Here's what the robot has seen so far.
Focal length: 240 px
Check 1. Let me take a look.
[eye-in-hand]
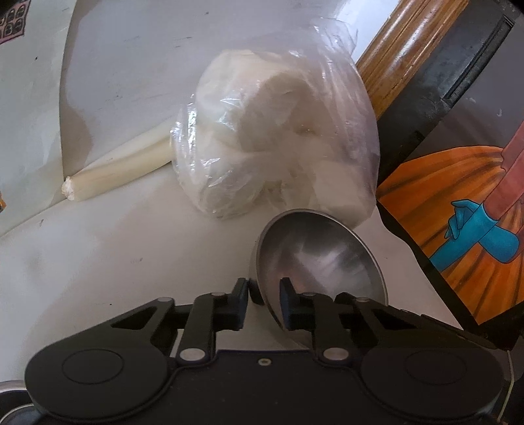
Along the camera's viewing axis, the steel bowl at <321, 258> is 20.2cm out.
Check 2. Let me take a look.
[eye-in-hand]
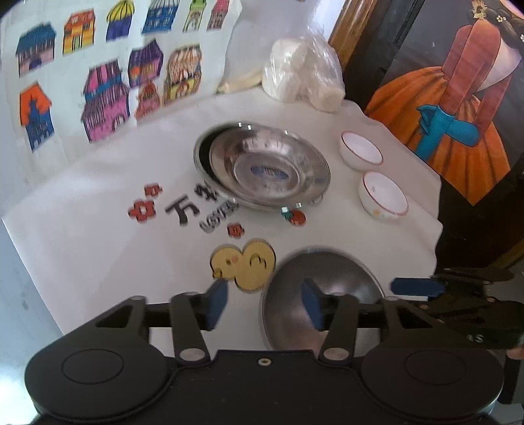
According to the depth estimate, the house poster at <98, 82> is 20.9cm from the camera.
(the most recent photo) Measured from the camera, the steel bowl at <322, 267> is 20.0cm away.
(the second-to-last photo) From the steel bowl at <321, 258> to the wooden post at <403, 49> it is 30.1cm.
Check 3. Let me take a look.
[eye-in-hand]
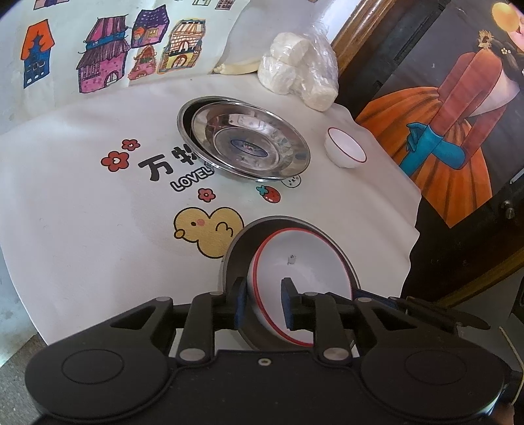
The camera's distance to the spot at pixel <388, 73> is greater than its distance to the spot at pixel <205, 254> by 44.6cm.
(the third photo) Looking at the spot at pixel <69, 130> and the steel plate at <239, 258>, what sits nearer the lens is the steel plate at <239, 258>.
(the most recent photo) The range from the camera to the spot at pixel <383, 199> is 42.3cm.
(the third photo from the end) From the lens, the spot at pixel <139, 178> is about 19.6cm away.
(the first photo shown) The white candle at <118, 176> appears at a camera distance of 17.7cm.
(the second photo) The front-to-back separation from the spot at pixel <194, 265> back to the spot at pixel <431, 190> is 24.3cm.
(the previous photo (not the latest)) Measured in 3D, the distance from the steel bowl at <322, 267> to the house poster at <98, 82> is 32.8cm.
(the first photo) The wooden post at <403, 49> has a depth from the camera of 22.6cm.
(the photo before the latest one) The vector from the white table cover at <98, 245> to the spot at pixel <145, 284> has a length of 6.7cm.
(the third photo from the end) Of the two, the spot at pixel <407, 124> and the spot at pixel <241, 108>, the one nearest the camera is the spot at pixel <241, 108>.
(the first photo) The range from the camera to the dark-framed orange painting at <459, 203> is 45.0cm.
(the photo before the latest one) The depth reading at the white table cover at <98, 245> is 20.5cm.
